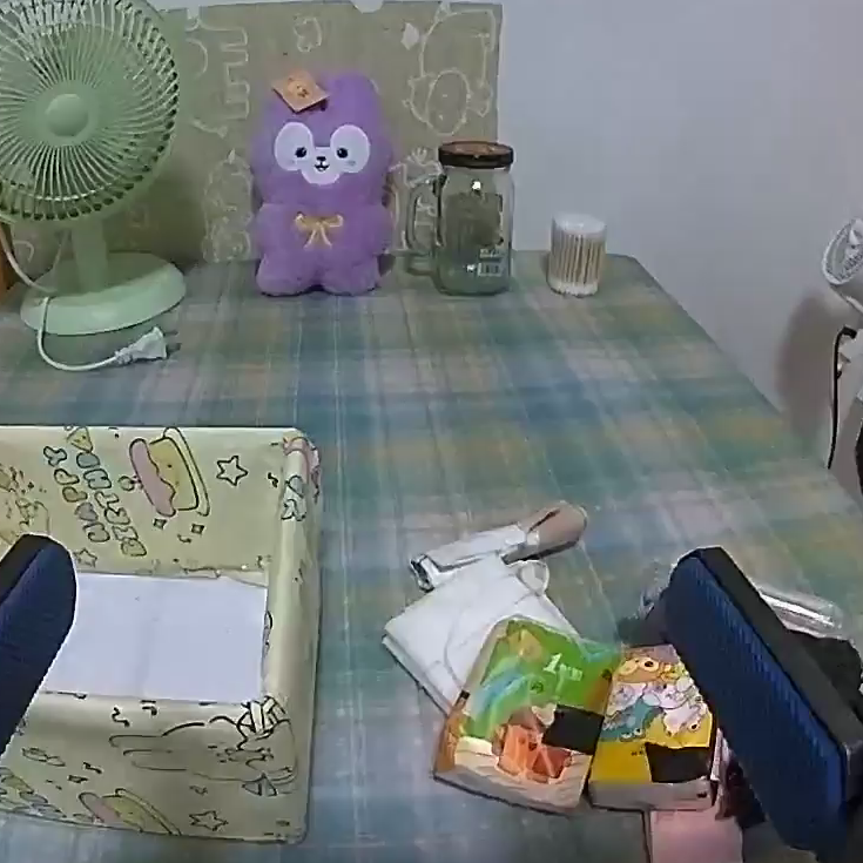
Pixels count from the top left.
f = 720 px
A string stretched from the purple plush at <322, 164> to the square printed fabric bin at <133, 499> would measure 430 mm.
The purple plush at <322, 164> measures 130 mm across.
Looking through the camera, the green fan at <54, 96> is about 511 mm away.
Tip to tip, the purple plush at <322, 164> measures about 183 mm.
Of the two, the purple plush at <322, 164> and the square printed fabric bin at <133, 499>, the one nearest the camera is the square printed fabric bin.
